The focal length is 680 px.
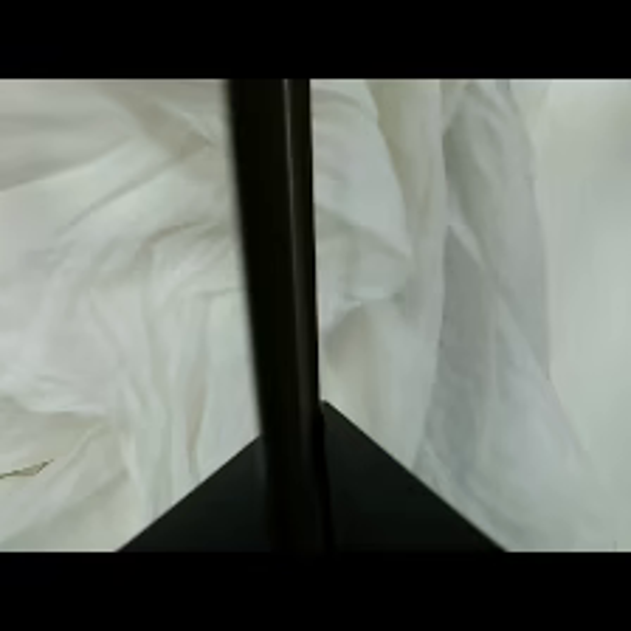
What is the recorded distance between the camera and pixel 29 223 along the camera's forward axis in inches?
7.97

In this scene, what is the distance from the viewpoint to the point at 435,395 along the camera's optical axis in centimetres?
28.5

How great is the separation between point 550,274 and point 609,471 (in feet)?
0.312

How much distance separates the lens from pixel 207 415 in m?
0.218

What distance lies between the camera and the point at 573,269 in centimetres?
30.6

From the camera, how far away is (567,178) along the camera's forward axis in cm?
30.6

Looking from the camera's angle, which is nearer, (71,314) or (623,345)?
(71,314)

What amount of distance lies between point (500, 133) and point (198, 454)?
0.620 feet

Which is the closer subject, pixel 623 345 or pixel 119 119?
pixel 119 119

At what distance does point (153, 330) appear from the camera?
21.1 centimetres

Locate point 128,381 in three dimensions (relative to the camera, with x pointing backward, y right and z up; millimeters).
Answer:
(-211, -52, -17)

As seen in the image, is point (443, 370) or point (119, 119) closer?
point (119, 119)

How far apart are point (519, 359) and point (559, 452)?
46 mm

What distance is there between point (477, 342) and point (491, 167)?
7.6cm

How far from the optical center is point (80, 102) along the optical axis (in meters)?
0.198

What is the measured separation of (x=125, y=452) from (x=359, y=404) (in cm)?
8.6

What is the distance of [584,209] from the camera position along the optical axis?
1.011 ft

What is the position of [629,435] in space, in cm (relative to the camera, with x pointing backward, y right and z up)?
(-31.4, 15.6, -5.1)

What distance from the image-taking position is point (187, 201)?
20.5cm

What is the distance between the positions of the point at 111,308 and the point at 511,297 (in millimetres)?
175

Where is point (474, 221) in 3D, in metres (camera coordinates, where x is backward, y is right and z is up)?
(-0.290, 0.077, 0.045)
